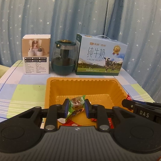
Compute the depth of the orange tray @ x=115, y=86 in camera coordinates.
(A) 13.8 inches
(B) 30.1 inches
(A) 13.8 inches
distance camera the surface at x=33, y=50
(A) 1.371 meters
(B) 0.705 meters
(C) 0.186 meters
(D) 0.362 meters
(D) 0.362 meters
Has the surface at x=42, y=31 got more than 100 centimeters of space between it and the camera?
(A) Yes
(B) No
(B) No
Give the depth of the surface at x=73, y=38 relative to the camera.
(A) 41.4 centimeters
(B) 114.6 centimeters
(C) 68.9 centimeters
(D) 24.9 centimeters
(C) 68.9 centimeters
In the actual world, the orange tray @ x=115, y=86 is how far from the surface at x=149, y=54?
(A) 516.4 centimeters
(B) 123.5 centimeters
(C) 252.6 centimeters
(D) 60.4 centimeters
(D) 60.4 centimeters
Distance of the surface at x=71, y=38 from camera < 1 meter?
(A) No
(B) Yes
(B) Yes
